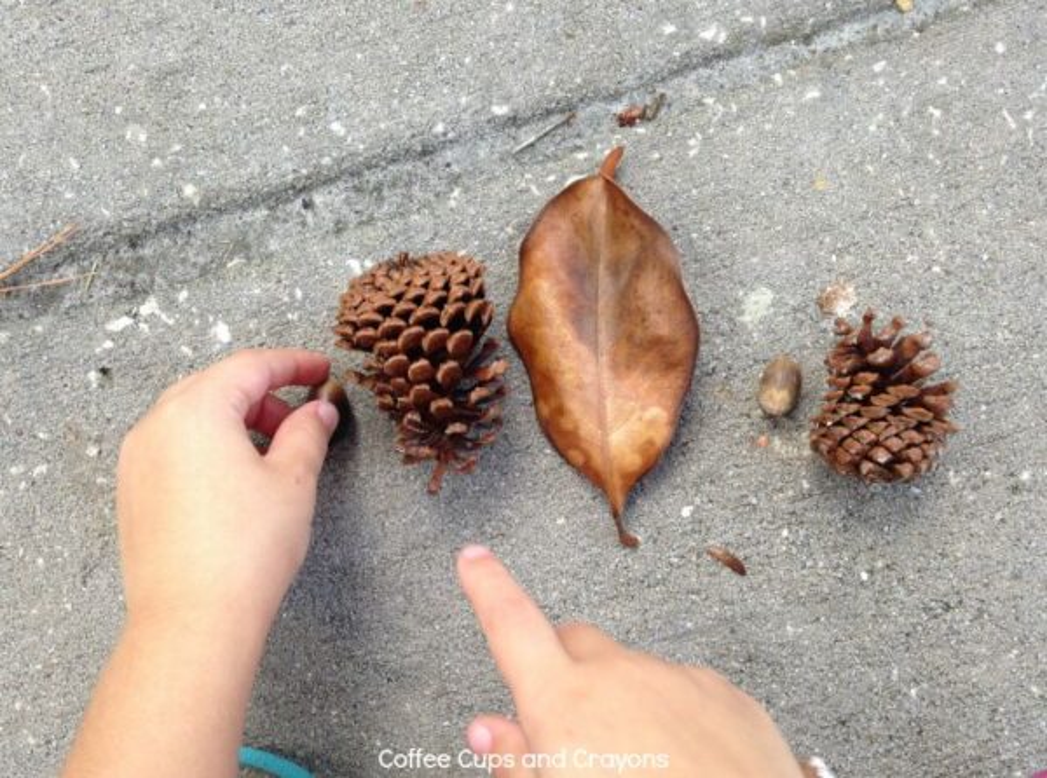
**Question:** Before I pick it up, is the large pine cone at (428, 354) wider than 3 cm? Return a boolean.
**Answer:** true

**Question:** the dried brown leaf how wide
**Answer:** 6.6 cm

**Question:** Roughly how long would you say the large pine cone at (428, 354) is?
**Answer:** 7.7 cm

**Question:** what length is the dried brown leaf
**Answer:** 13.4 cm

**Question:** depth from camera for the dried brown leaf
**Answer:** 57.1 cm

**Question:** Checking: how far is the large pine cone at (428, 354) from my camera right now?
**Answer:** 53.8 cm

